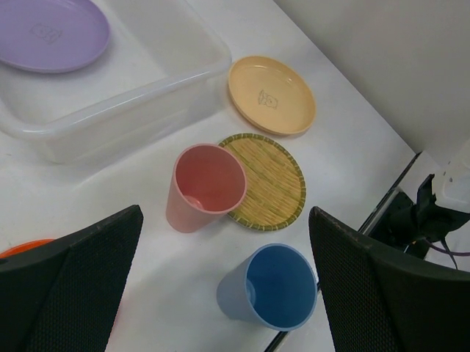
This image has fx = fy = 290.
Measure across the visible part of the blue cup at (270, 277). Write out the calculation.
Real span ~ 8.4 cm
Edges: (259, 323), (279, 244)
Apparent span = sqrt((279 - 259)**2 + (323 - 244)**2) = 81 px
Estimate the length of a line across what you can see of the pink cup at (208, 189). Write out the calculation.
Real span ~ 8.3 cm
Edges: (171, 183), (244, 196)
Apparent span = sqrt((244 - 171)**2 + (196 - 183)**2) = 74 px
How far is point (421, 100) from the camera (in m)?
0.684
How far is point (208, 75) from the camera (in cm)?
39.6
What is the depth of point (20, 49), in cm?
43.4
